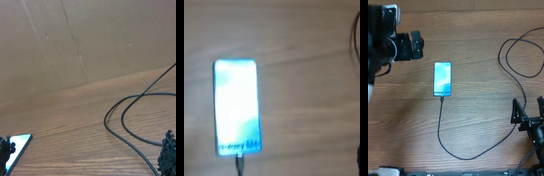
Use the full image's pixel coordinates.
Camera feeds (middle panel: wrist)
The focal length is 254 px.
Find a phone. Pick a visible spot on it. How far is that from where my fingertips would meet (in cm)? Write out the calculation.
Where the fingertips would meet: at (241, 142), depth ≈ 9.5 cm
Phone: at (236, 107), depth ≈ 43.3 cm
Ahead = object depth − fingertip depth = 43.3 − 9.5 = 33.8 cm
Right of the fingertips ≈ -1.1 cm
Down from the fingertips ≈ 6.0 cm
Total distance = √(ahead² + right² + down²) = √(33.8² + (-1.1)² + 6.0²) = 34.3 cm
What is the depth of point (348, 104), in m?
0.49
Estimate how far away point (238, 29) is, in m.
0.48
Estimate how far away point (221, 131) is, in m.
0.42
